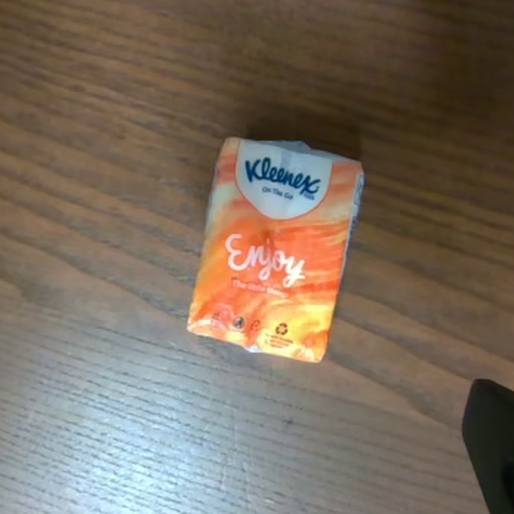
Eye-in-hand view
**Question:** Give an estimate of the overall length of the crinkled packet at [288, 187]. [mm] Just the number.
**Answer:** 78

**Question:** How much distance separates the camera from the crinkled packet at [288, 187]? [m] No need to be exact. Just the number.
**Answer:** 0.17

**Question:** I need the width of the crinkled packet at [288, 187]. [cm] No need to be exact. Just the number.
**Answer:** 5

